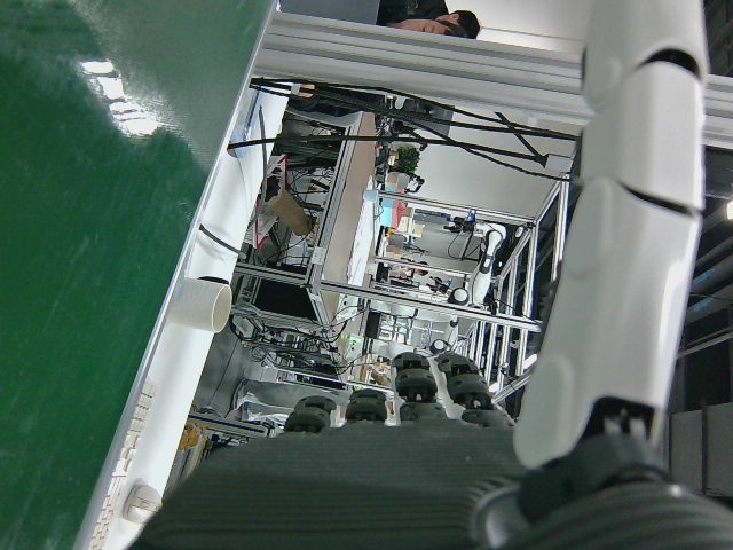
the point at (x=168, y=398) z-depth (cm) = 96.7
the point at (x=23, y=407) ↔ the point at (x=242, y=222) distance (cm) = 102.9
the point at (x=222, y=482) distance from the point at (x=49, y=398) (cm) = 13.2
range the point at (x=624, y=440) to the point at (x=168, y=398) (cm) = 98.7
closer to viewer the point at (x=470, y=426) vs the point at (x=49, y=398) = point at (x=470, y=426)
